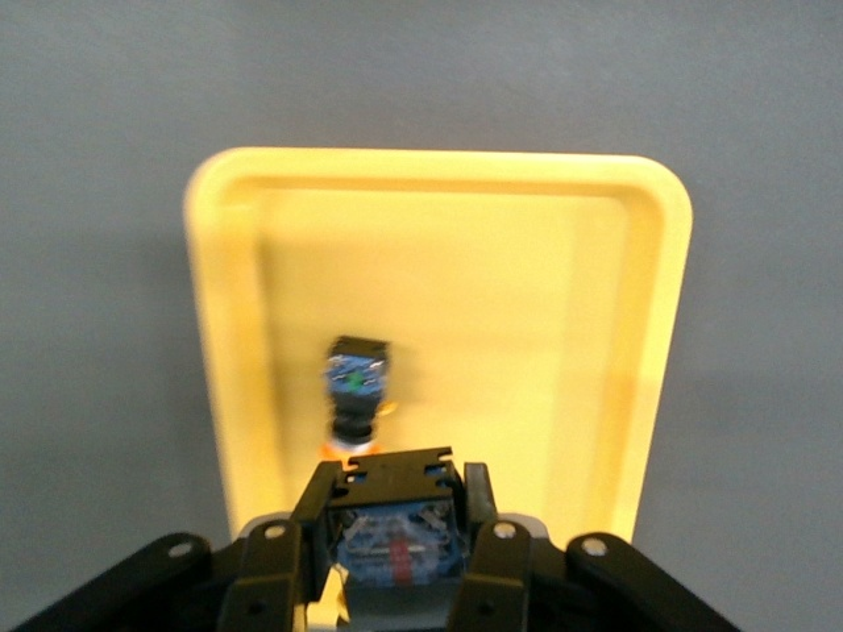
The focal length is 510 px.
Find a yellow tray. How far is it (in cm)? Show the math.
Position in the image: (516, 275)
Endpoints: (203, 340), (667, 352)
Span in the image = sqrt((667 - 203)**2 + (352 - 340)**2) = 464 px
Physical span ~ 26.7 cm
Distance from the camera = focal length * physical span / span in the image = 510 * 26.7 / 464 = 29.3 cm
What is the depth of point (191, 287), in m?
0.32
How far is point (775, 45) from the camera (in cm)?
26.0
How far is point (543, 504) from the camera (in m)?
0.36
